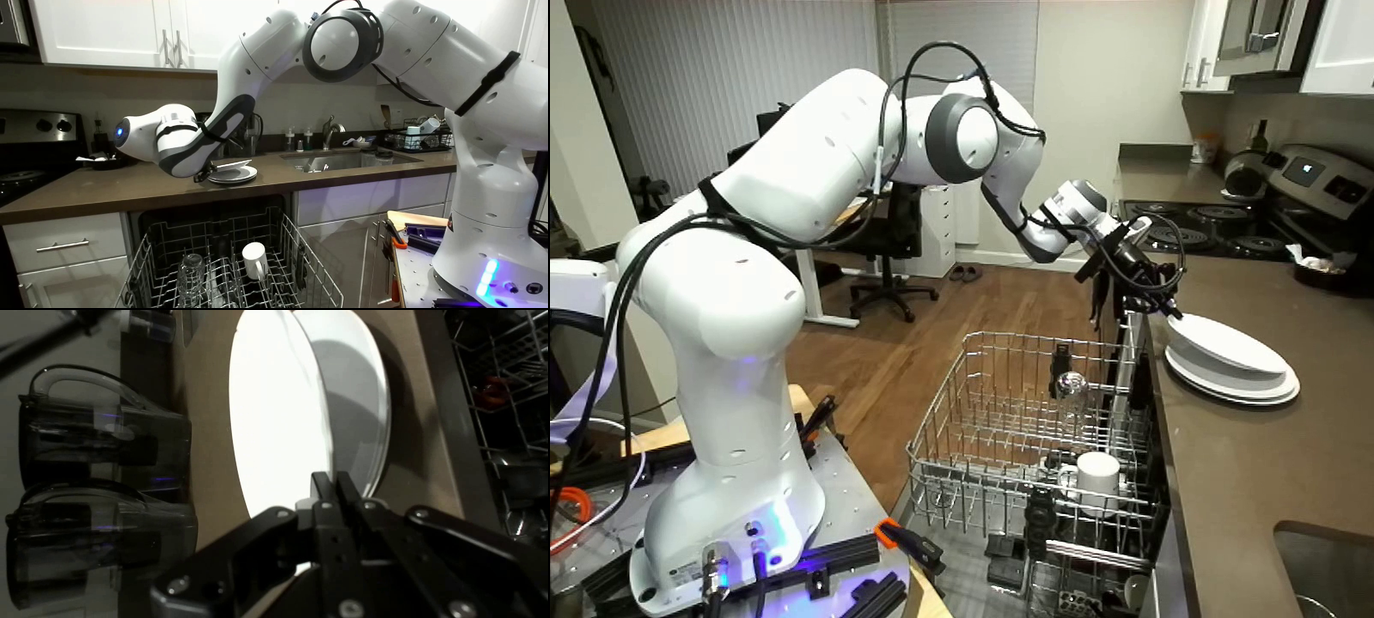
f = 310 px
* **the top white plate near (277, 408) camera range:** 10.3 inches
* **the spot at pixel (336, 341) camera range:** 9.4 inches
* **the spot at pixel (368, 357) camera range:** 8.2 inches
